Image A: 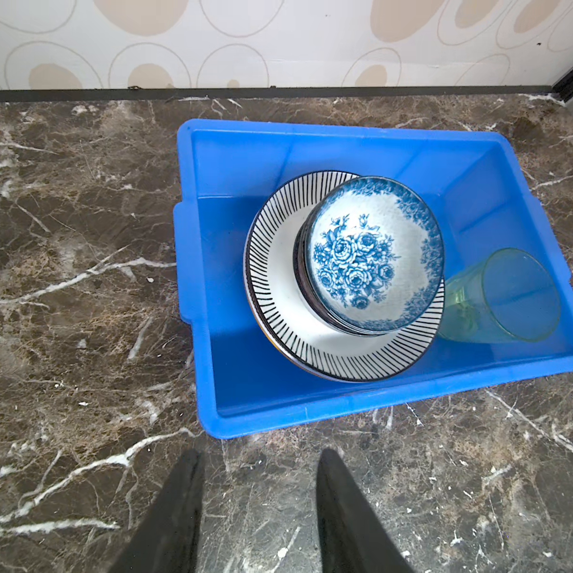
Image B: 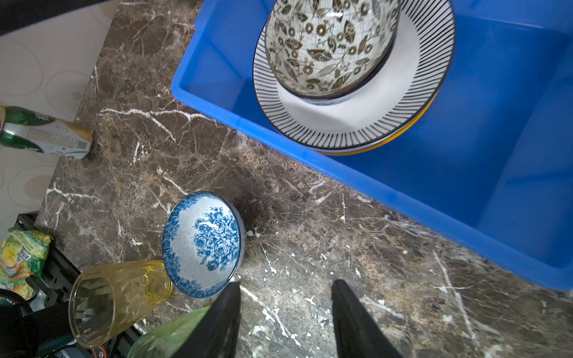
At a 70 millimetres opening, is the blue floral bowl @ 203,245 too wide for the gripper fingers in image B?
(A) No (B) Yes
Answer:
B
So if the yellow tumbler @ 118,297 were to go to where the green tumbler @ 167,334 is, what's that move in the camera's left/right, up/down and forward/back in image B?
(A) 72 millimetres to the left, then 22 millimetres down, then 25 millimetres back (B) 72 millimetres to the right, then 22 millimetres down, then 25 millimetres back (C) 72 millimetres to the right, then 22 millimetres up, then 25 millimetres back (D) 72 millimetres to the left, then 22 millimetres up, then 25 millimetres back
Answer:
B
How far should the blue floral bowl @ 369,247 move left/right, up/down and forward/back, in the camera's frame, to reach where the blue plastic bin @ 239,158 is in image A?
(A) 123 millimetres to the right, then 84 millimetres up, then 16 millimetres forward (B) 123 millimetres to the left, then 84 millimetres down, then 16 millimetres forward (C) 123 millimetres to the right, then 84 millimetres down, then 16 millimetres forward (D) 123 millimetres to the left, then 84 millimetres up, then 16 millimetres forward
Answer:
D
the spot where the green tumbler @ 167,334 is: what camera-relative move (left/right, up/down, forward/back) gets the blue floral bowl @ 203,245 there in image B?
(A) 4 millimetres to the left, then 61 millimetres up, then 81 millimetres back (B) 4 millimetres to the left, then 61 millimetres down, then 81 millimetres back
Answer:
B
